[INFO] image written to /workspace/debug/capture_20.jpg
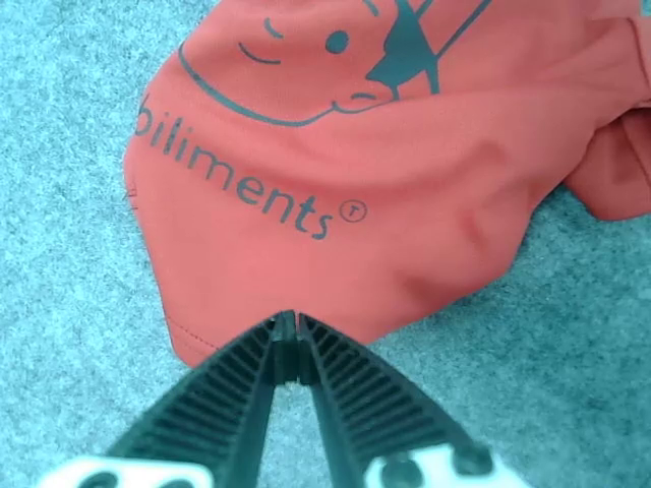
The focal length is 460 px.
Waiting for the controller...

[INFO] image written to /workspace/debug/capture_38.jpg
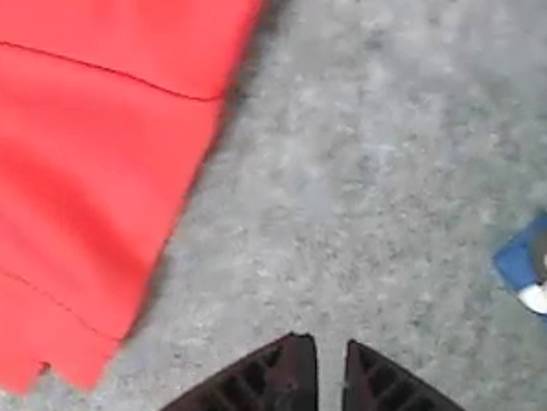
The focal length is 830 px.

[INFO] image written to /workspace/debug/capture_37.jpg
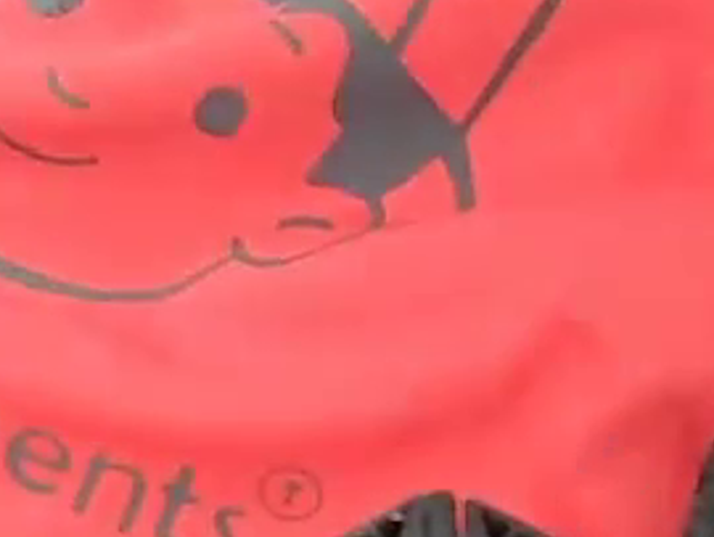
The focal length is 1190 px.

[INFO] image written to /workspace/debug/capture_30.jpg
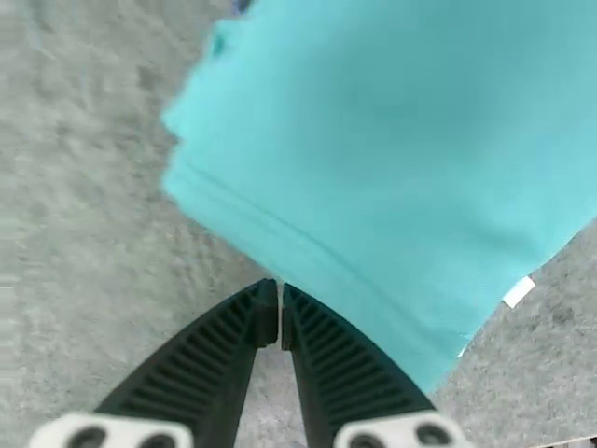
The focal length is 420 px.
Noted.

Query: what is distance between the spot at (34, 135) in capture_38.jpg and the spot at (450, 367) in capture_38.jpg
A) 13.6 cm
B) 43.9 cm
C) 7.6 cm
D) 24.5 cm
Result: A
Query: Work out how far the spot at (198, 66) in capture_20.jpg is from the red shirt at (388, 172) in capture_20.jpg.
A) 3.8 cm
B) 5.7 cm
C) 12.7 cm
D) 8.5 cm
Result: D
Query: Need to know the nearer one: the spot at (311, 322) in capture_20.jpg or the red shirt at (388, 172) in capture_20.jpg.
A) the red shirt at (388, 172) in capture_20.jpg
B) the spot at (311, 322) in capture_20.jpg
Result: B
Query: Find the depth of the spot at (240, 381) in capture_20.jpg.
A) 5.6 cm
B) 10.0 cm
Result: B
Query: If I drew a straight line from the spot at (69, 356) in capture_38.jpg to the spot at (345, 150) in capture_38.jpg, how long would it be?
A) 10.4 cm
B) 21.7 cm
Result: A
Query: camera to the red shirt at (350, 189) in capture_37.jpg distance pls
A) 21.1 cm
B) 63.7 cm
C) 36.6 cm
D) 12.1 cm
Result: A
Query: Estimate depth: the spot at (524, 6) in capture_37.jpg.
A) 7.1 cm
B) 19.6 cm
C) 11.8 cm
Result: B
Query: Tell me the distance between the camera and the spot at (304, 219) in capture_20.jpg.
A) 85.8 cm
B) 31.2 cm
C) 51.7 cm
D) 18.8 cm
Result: D
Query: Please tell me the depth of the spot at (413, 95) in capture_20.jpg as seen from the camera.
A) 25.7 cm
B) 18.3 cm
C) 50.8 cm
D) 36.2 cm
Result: B
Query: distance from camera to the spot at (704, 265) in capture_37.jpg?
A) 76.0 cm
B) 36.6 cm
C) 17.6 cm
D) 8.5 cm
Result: C
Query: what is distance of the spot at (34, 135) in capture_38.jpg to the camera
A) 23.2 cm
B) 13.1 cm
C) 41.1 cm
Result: A
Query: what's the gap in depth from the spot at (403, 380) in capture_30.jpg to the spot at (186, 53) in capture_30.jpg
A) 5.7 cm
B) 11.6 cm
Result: B
